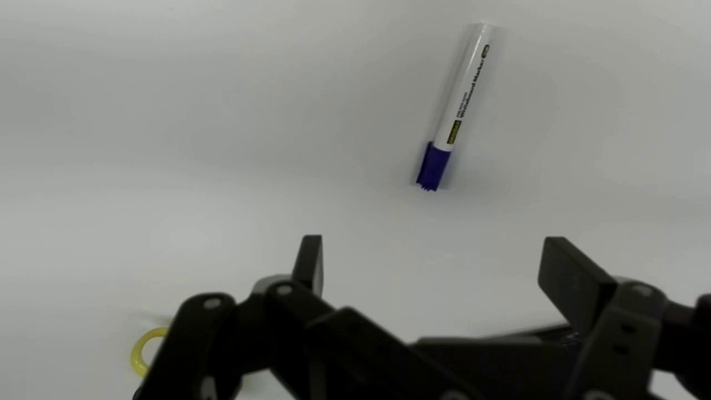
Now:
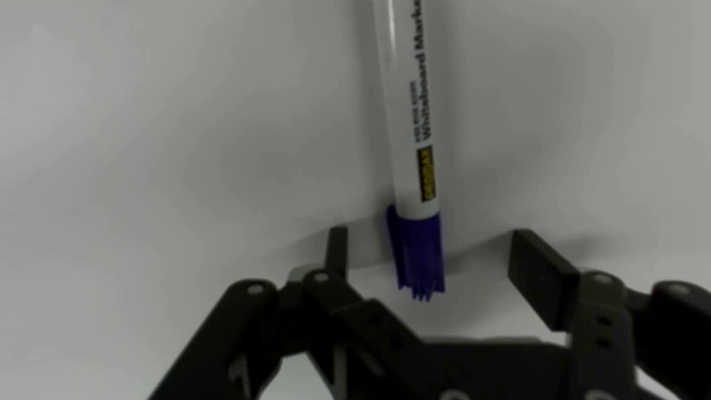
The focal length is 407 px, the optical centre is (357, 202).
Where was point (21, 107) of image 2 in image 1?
[302, 30]
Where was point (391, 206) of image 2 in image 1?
[431, 141]
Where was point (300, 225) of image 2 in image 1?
[387, 134]
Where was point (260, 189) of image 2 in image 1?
[379, 109]
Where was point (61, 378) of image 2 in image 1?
[226, 161]
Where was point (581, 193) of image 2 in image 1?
[513, 173]
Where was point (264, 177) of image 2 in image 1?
[383, 105]
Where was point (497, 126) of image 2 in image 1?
[490, 127]
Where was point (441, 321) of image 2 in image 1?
[425, 211]
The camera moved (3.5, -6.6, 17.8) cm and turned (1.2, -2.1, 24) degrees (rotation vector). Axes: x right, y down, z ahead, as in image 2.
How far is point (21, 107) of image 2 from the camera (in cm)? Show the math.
In image 1: (302, 30)
Lens distortion: small
Corrected for the turn = (302, 30) rotated by (-1.2, 2.1, -24) degrees = (255, 74)
Disparity in x = 255 − 21 = 234 px
Pixels from centre = 255 − 357 = -102 px
Depth = (focal length × move right − pixels from centre × move ahead) ÷ disparity = (407 × 3.5 − (-102) × 17.8) ÷ 234 = (1424.5 − (-1815.6)) ÷ 234 = 3240.1 ÷ 234 = 13.8 cm
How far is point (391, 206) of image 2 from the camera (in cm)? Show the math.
In image 1: (431, 141)
Lens distortion: small
Corrected for the turn = (431, 141) rotated by (-1.2, 2.1, -24) degrees = (416, 121)
Disparity in y = 121 − 206 = -85 px
Pixels from centre = 121 − 202 = -81 px
Depth = (focal length × move down − pixels from centre × move ahead) ÷ disparity = (407 × (-6.6) − (-81) × 17.8) ÷ (-85) = (-2686.2 − (-1441.8)) ÷ (-85) = -1244.4 ÷ (-85) = 14.6 cm
